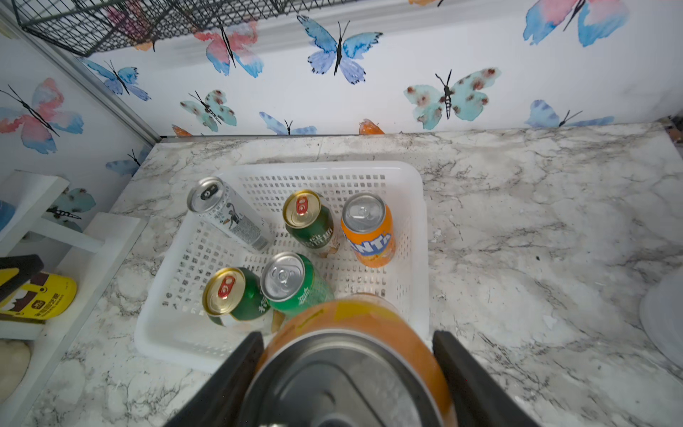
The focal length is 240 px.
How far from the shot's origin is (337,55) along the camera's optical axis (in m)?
0.413

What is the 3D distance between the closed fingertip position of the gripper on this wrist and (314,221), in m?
0.209

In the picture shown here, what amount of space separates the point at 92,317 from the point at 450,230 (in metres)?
0.652

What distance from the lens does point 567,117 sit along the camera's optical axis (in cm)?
40.9

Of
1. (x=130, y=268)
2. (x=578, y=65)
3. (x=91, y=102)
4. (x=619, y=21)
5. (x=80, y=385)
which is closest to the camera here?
(x=619, y=21)

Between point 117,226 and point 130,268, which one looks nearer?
point 130,268

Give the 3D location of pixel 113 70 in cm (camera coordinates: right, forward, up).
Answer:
(-52.9, 54.8, 30.3)

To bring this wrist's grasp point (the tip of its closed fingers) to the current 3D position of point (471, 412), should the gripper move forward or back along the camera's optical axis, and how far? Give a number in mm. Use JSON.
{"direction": "back", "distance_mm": 26}

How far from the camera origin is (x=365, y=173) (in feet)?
1.129

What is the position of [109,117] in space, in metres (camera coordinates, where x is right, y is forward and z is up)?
(-0.604, 0.615, 0.228)

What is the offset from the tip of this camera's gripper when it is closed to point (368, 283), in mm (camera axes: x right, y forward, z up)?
(38, 263, -48)

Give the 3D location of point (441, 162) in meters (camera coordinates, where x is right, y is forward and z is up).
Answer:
(0.180, 0.438, 0.085)

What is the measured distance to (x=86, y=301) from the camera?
0.439 meters

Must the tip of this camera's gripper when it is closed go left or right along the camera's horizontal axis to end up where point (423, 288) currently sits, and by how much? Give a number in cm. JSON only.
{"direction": "right", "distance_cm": 8.2}

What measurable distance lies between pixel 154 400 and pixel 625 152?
0.800 m

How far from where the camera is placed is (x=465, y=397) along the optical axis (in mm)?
72

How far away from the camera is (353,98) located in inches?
18.40

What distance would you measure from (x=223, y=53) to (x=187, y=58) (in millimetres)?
91

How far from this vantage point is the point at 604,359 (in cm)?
26.8

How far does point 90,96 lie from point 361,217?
2.464 ft

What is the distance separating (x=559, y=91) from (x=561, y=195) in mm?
158

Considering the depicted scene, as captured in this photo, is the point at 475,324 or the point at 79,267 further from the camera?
the point at 79,267

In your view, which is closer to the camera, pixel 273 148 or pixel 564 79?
pixel 564 79

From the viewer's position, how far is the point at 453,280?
341 mm

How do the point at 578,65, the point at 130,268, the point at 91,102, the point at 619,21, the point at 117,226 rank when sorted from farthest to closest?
the point at 91,102
the point at 117,226
the point at 130,268
the point at 578,65
the point at 619,21

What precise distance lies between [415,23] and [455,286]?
1.193 ft

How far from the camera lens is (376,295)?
1.138 feet
